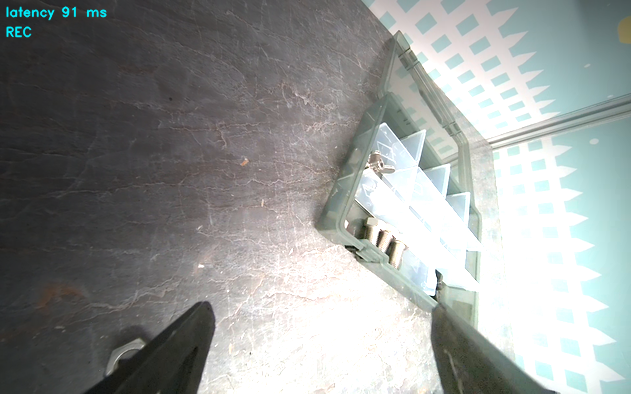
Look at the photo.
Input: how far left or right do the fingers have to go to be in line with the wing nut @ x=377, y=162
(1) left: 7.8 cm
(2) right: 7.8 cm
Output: 2
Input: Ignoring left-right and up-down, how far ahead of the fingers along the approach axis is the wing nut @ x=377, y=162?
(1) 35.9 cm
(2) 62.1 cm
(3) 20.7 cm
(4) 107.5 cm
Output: 3
